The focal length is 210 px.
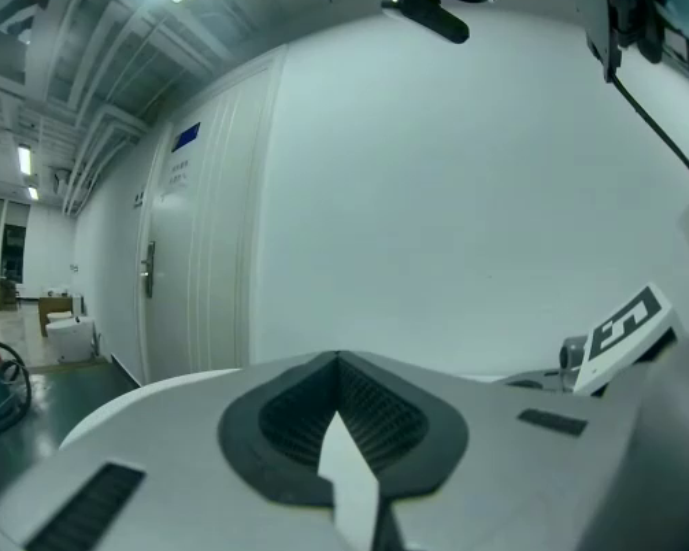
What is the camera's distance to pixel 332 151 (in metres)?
0.551

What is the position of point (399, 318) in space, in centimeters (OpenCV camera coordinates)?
(13.5, 10.8, 50.6)

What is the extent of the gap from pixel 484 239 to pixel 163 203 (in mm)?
1428

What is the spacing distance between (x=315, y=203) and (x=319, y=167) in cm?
11.4

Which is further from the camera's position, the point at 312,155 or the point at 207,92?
the point at 207,92

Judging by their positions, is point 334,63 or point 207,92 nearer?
point 334,63

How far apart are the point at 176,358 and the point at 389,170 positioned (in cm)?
123.9

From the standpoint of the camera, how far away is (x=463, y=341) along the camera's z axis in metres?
0.457

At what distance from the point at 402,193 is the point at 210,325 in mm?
826

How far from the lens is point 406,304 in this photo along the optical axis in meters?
0.499

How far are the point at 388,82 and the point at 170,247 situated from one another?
1167mm

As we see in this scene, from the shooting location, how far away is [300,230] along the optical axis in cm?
58.7

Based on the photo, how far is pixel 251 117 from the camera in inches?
25.85

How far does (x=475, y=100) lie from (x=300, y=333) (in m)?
0.854

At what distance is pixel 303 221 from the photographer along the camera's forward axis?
0.584 metres

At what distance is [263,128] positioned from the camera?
63.1cm

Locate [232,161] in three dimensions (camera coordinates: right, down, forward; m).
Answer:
(-0.450, -0.451, 0.684)

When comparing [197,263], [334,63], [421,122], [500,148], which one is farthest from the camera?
[197,263]

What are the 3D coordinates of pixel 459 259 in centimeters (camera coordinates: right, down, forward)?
(27.2, -3.3, 45.7)

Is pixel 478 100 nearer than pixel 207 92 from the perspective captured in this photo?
Yes

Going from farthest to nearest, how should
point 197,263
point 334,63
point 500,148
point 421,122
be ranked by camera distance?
point 197,263, point 334,63, point 421,122, point 500,148

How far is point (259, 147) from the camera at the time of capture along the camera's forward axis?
63.6cm

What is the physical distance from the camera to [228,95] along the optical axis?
2.352ft
